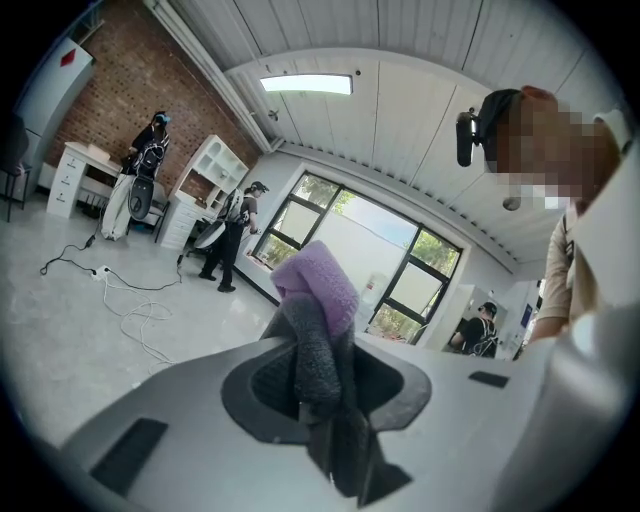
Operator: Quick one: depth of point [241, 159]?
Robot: The camera is 2755mm from point [241, 159].
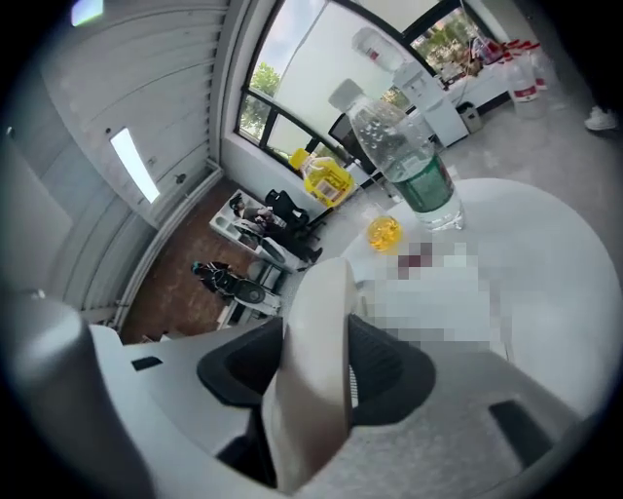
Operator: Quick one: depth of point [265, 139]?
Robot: The camera is 2388mm from point [265, 139].
